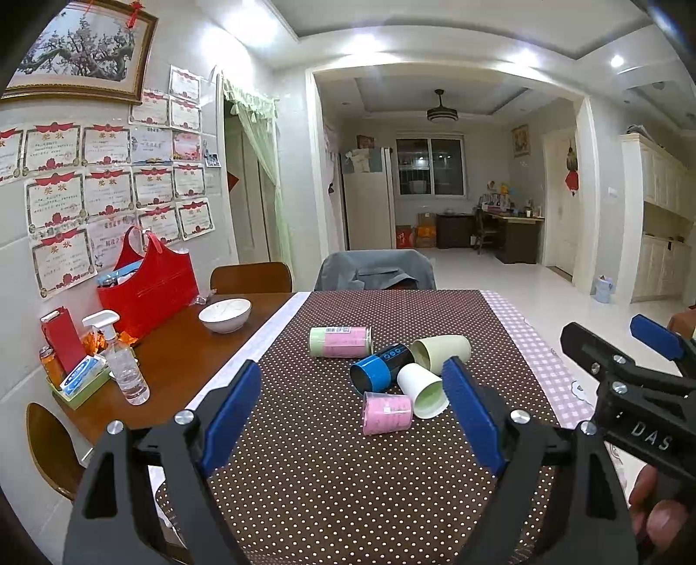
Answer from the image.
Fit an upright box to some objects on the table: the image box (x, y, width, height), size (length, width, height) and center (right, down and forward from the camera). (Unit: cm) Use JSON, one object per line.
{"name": "pink cup", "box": [363, 392, 49, 43], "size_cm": [7.3, 4.4, 6.0], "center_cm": [5.7, 19.8, 35.1]}

